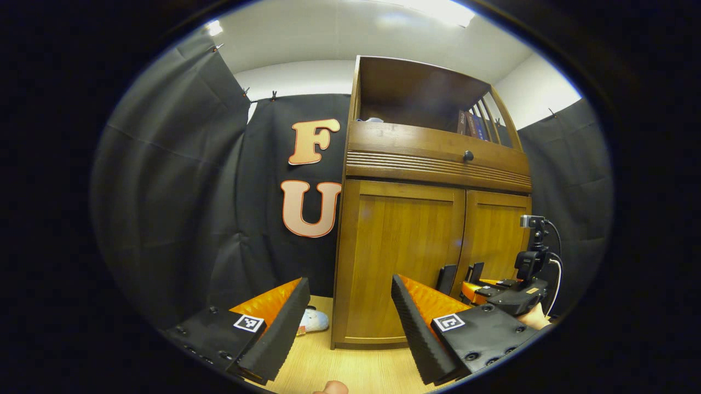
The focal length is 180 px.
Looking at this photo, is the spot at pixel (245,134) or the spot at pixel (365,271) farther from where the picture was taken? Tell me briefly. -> The spot at pixel (245,134) is more distant.
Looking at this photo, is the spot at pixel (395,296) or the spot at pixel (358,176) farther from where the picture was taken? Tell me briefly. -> The spot at pixel (358,176) is more distant.
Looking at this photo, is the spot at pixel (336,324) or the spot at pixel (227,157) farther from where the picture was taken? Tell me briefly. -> The spot at pixel (227,157) is more distant.
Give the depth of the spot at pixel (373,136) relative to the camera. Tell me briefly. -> It's roughly 0.358 m from the lens.
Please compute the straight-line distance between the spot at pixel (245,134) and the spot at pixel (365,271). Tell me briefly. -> That's roughly 1.125 m.
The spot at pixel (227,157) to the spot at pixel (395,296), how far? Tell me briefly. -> Estimated: 1.064 m.
